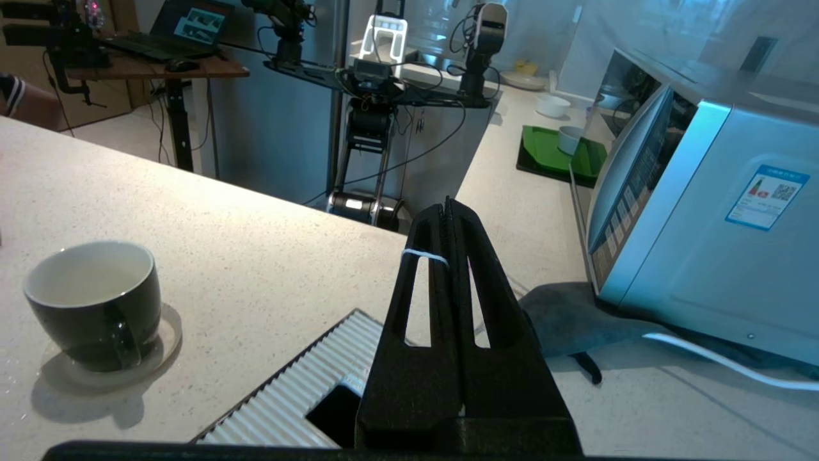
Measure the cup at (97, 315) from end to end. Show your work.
Physical size ≈ 11.7 cm
Edges: (83, 244), (108, 371)
Size in the image = √((108 − 83)² + (371 − 244)²) = 129 px
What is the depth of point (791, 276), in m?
0.451
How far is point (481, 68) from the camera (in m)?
1.357
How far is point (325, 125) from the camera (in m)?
1.723
